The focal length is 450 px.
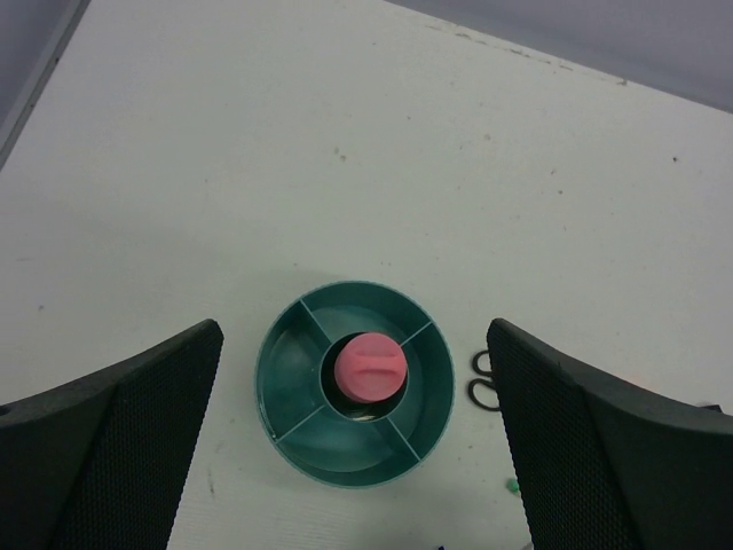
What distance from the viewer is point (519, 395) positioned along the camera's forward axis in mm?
121

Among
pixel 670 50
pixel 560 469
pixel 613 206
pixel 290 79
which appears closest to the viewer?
pixel 560 469

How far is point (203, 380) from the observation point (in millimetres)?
136

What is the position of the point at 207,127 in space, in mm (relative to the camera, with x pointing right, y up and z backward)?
(-173, 157, -464)

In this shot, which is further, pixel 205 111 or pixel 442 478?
pixel 205 111

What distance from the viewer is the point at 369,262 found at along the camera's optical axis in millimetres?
455

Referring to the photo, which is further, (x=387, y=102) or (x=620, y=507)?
(x=387, y=102)

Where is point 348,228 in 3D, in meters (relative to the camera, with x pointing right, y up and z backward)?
(-0.026, 0.051, -0.461)

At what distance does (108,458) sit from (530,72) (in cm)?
63.2

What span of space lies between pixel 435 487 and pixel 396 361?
19.7 centimetres

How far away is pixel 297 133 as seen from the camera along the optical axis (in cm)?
48.3

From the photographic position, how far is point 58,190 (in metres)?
0.415

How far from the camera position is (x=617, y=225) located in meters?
0.532

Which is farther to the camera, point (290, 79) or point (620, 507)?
point (290, 79)

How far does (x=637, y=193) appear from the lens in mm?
553

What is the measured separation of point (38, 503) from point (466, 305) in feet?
1.374

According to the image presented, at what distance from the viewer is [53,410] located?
76 millimetres

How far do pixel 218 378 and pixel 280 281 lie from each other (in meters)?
0.105

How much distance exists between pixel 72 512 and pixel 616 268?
0.551 m

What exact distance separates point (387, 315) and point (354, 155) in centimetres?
19.8

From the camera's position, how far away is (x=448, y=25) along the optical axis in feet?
1.890

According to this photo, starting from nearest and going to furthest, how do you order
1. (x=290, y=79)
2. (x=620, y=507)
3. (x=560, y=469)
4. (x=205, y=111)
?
(x=620, y=507), (x=560, y=469), (x=205, y=111), (x=290, y=79)

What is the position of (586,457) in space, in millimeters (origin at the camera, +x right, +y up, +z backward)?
(42, -35, -87)
